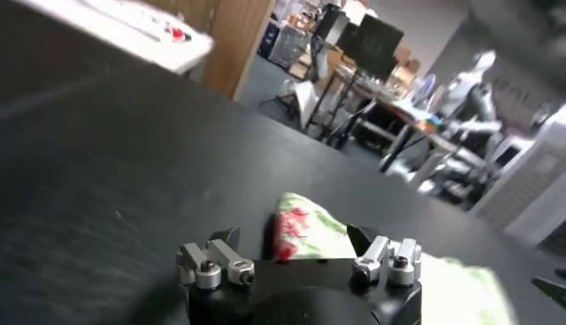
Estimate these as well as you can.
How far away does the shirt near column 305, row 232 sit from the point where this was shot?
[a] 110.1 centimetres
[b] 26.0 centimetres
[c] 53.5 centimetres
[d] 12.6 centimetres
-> [b] 26.0 centimetres
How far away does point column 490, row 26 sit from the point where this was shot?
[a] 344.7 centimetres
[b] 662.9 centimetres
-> [b] 662.9 centimetres
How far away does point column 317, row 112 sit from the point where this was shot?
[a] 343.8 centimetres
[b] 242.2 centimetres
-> [a] 343.8 centimetres
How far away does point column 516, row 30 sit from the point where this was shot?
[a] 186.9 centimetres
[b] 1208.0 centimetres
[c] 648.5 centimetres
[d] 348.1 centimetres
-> [c] 648.5 centimetres
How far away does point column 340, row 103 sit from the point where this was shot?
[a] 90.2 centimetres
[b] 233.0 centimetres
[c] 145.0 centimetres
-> [b] 233.0 centimetres
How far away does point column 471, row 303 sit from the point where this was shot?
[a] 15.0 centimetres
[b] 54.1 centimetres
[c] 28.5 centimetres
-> [c] 28.5 centimetres
